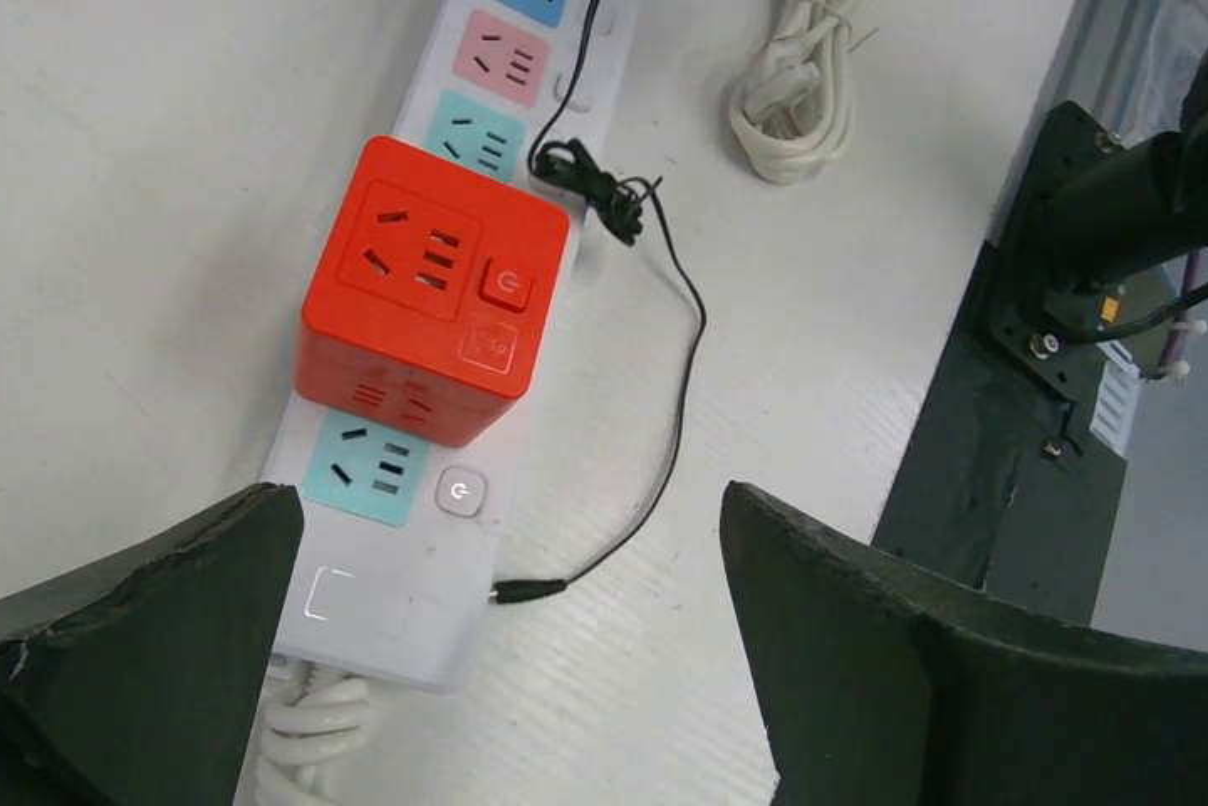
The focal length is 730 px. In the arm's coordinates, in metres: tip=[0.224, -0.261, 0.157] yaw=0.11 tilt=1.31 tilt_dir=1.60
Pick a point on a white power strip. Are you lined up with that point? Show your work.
White power strip: pixel (361, 607)
Going straight down, the gripper lands at: (432, 580)
Offset right in the picture: about -0.021 m
Offset up in the picture: about -0.009 m
Picture right, in the arm's axes = (cos(yaw), sin(yaw)) = (cos(0.11), sin(0.11)) = (0.994, 0.110)
Picture up, in the arm's axes = (-sin(yaw), cos(yaw)) = (-0.110, 0.994)
Move = offset right * picture right + offset up * picture up = -0.021 * (0.994, 0.110) + (-0.009) * (-0.110, 0.994) = (-0.020, -0.011) m
Goal = tip + move = (0.224, -0.261) + (-0.020, -0.011) = (0.204, -0.272) m
Length of the move = sqrt((-0.020)^2 + (-0.011)^2) = 0.023 m
Lined up (within 0.02 m)? 0.023 >= 0.02, so no
